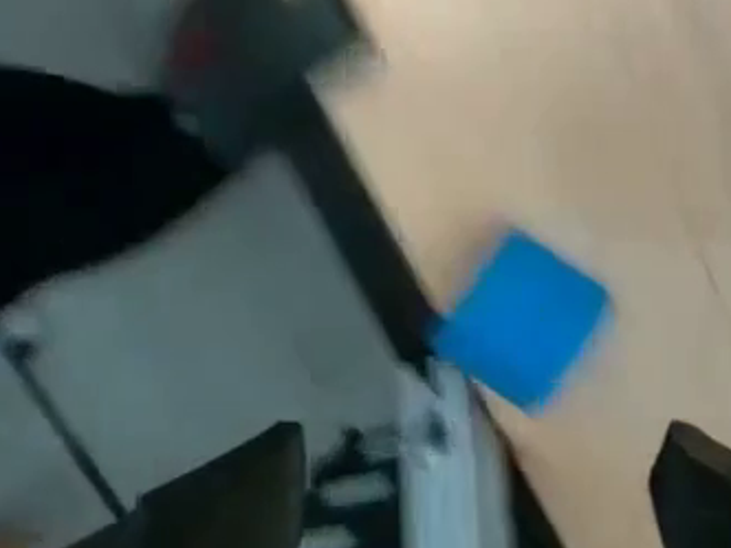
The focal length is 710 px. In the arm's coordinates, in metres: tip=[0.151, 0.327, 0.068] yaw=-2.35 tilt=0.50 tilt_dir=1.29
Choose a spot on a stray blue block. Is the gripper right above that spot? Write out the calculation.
Stray blue block: pixel (520, 318)
Going straight down, the gripper lands at: (602, 247)
Offset right in the image ≈ -0.014 m
Offset up in the image ≈ -0.015 m
Image right, in the arm's axes = (cos(yaw), sin(yaw)) = (cos(-2.35), sin(-2.35)) = (-0.703, -0.711)
Image up, in the arm's axes = (-sin(yaw), cos(yaw)) = (0.711, -0.703)
Move = offset right × image right + offset up × image up = -0.014 × (-0.703, -0.711) + (-0.015) × (0.711, -0.703) = (-0.001, 0.020) m
Target = tip + move = (0.151, 0.327) + (-0.001, 0.020) = (0.150, 0.347) m
Distance to move = √((-0.001)² + 0.020²) = 0.02002 m
Lined up (within 0.02 m)? 0.02002 ≥ 0.02, so no
